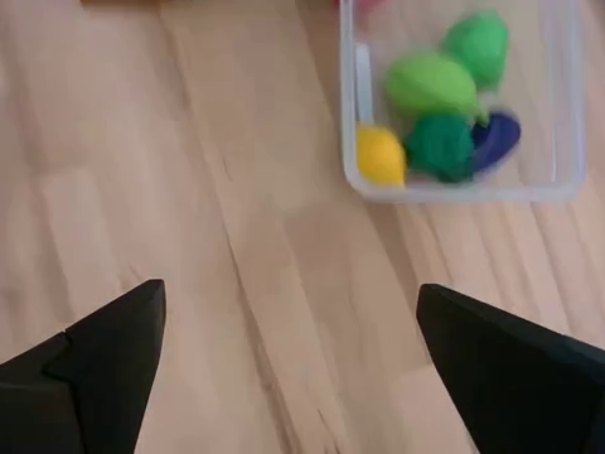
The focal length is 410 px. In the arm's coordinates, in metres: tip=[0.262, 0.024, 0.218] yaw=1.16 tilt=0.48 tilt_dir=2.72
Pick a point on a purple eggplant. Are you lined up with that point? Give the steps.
Purple eggplant: at (497, 138)
Where the gripper would land: (266, 289)
Gap right in the image ≈ 0.179 m
Gap up in the image ≈ 0.116 m
Image right, in the arm's axes = (cos(yaw), sin(yaw)) = (cos(1.16), sin(1.16)) = (0.399, 0.917)
Image up, in the arm's axes = (-sin(yaw), cos(yaw)) = (-0.917, 0.399)
Move = gap right · image right + gap up · image up = 0.179 · (0.399, 0.917) + 0.116 · (-0.917, 0.399) = (-0.035, 0.210) m
Target = tip + move = (0.262, 0.024) + (-0.035, 0.210) = (0.227, 0.234) m
Length of the move = √((-0.035)² + 0.210²) = 0.213 m
Lined up (within 0.02 m)? 0.213 ≥ 0.02, so no
